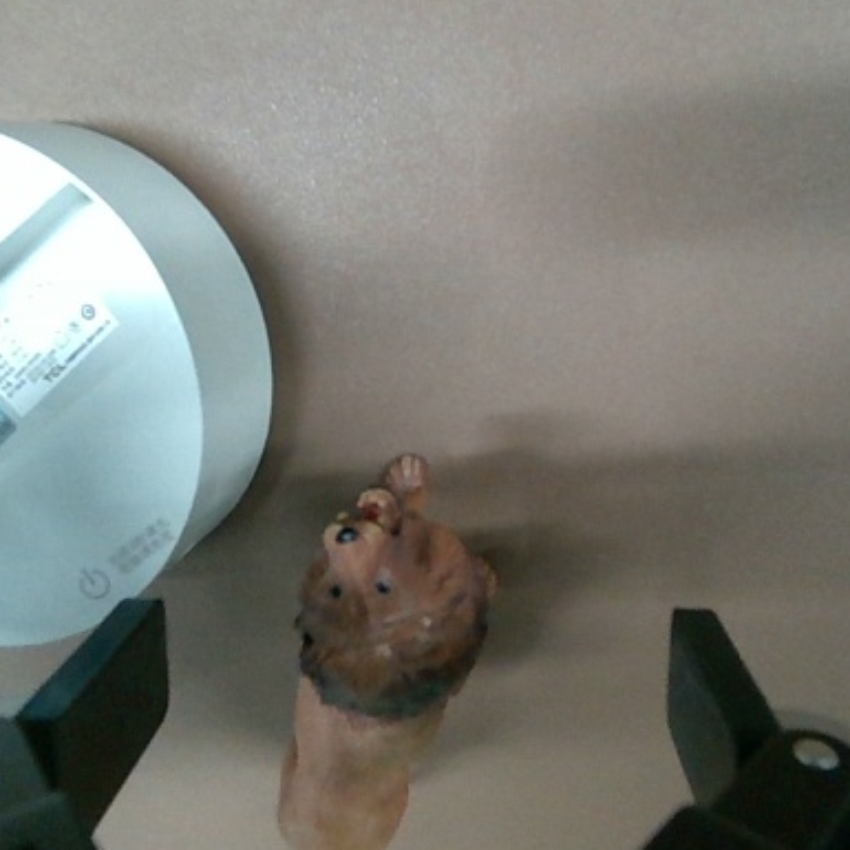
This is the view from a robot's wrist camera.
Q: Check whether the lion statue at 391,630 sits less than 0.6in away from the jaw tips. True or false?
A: false
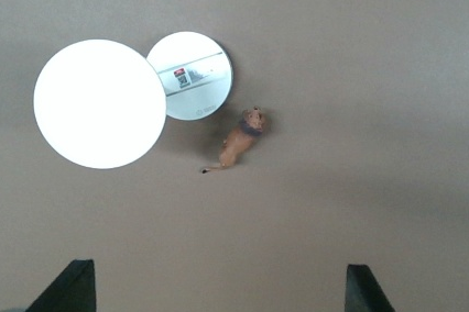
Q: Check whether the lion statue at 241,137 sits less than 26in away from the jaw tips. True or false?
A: true
